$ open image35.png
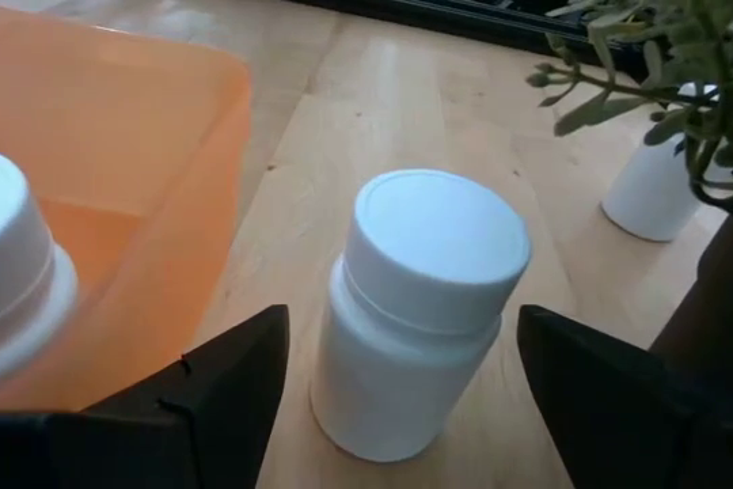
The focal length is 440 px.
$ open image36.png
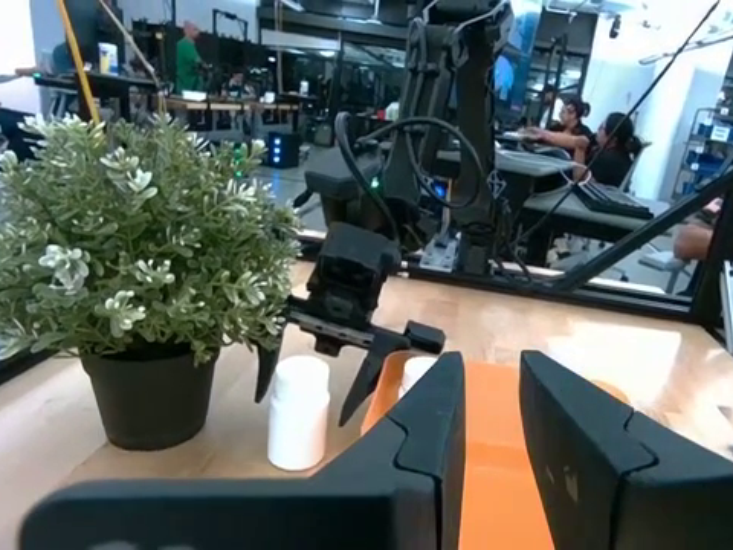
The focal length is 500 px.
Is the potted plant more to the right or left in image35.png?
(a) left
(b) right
(b)
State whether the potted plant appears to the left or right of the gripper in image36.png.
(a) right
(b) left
(b)
